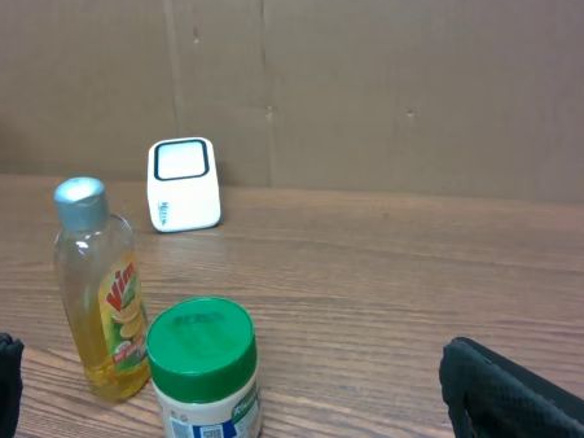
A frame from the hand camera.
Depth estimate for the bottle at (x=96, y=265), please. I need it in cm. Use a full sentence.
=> The range from the camera to the bottle at (x=96, y=265) is 27.1 cm.
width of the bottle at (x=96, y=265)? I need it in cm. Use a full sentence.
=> The bottle at (x=96, y=265) has a width of 5.0 cm.
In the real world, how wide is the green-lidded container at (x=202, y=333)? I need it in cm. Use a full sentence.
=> Measured across, the green-lidded container at (x=202, y=333) comes to 6.1 cm.
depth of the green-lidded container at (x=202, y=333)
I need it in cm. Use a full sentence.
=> Measured from the camera, the green-lidded container at (x=202, y=333) is 25.1 cm away.
